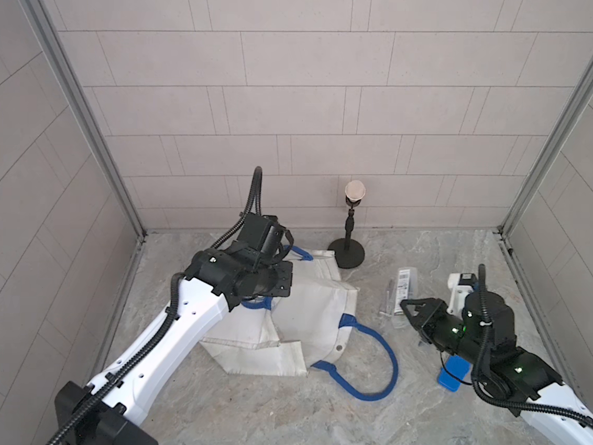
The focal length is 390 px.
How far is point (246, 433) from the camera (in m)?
0.831
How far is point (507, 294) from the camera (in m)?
1.073
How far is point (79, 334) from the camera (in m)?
0.931
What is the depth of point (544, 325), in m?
1.057
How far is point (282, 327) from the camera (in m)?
0.965
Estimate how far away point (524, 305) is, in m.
1.050
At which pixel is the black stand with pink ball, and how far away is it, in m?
(354, 191), 0.948 m
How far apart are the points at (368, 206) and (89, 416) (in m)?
0.967
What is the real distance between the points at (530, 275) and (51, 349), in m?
1.282
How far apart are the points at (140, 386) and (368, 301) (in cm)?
71.7
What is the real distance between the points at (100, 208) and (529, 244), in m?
1.218
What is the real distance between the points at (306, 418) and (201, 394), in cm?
24.6
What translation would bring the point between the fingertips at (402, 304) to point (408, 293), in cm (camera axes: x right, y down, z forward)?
1.3, -2.1, 0.1
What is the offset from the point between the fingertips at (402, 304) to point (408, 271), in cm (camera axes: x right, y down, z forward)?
2.1, -6.4, 3.3
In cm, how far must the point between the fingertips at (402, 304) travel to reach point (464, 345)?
16.7
